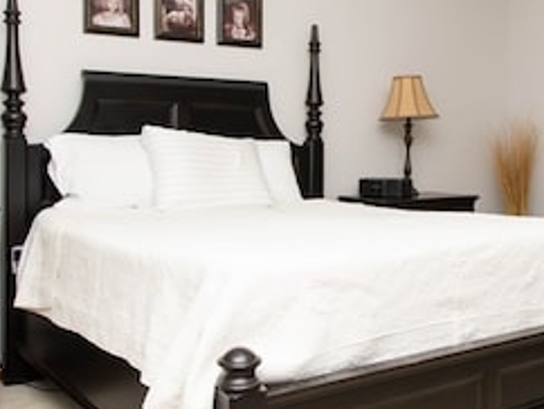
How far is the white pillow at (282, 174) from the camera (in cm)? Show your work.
Edge pixels: (272, 139), (286, 202)
Physical size ≈ 35.6 cm
Size in the image = √((286 - 272)² + (202 - 139)²) = 65 px
Focal length ≈ 780 px
Depth = focal length × physical size / size in the image = 780 × 35.6 / 65 = 427.2 cm
